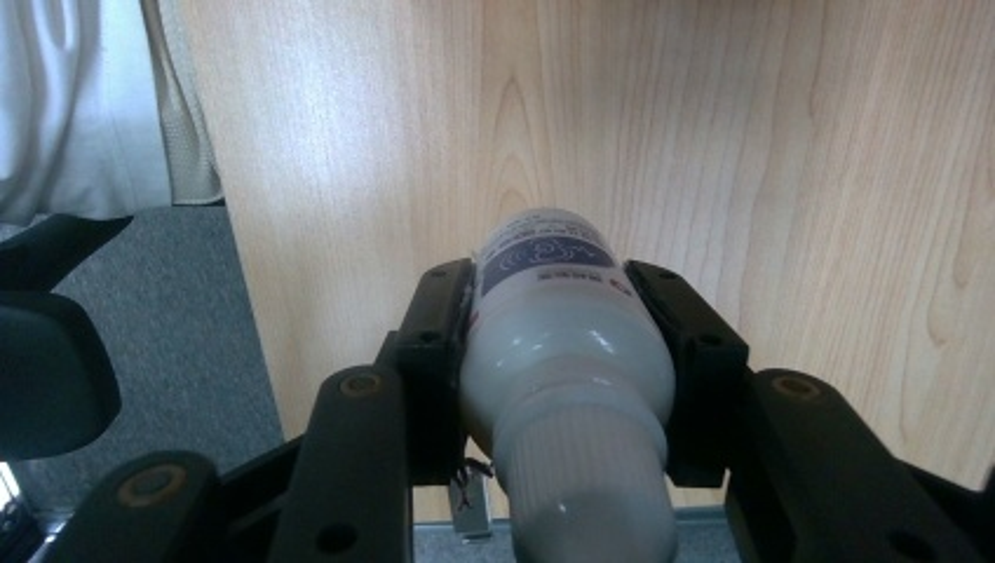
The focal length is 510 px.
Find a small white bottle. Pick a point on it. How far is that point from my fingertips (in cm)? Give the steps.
Where the fingertips would meet: at (537, 310), depth: about 11.2 cm
Small white bottle: at (569, 367), depth: about 6.9 cm
Forward = object depth - fingertip depth = 6.9 - 11.2 = -4.3 cm
Right of the fingertips: about 0.1 cm
Down from the fingertips: about 0.5 cm
Straight-line distance = sqrt(forward^2 + right^2 + down^2) = sqrt((-4.3)^2 + 0.1^2 + 0.5^2) = 4.3 cm
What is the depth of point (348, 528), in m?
0.050
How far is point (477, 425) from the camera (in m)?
0.076
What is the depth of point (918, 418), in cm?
29.1
